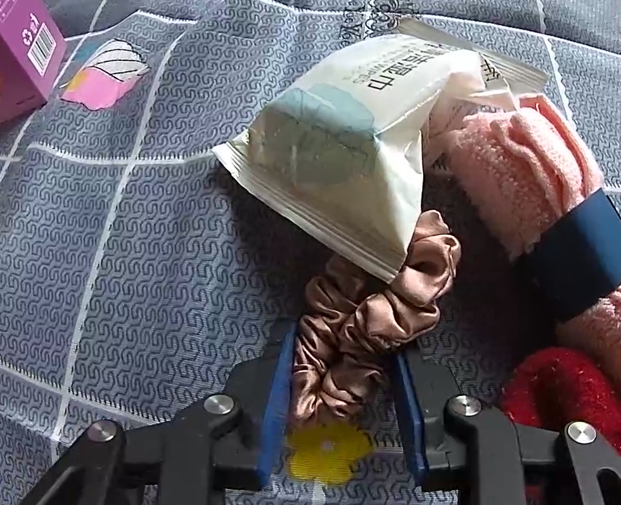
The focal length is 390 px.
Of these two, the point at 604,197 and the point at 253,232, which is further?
the point at 253,232

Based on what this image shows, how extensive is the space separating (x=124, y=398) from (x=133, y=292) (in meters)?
0.041

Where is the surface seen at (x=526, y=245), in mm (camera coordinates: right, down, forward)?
(67, -1, 108)

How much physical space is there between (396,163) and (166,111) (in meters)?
0.122

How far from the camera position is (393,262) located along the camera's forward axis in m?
0.109

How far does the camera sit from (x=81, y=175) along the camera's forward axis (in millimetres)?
164

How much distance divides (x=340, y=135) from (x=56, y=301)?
134mm

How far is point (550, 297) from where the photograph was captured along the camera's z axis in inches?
4.12

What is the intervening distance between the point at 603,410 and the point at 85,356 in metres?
0.177

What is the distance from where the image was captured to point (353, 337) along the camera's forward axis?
0.353 ft

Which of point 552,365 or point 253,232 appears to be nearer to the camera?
point 552,365

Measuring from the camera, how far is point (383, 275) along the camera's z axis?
4.33 inches

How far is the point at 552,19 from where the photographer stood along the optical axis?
176 millimetres

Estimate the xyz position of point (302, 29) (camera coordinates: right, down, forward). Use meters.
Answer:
(-0.006, -0.120, 0.187)

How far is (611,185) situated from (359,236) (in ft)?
0.419

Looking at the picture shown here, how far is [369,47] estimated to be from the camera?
0.439 ft

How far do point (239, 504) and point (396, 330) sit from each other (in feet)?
0.254

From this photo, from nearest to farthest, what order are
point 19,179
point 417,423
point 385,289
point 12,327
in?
1. point 417,423
2. point 385,289
3. point 12,327
4. point 19,179

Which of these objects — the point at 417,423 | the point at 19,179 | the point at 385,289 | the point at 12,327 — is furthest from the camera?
the point at 19,179

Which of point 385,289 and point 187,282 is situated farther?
point 187,282

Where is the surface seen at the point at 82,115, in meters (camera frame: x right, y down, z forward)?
(-0.125, -0.071, 0.175)

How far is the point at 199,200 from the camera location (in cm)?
15.2

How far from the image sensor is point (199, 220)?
149mm
